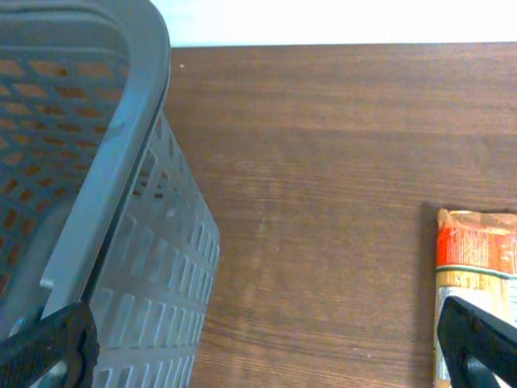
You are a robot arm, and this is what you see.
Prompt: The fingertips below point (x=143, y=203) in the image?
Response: yes

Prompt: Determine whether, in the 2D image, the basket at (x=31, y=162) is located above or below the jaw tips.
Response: above

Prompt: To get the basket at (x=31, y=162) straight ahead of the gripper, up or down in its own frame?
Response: down

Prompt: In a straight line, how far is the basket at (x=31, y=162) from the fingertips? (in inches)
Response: 15.1

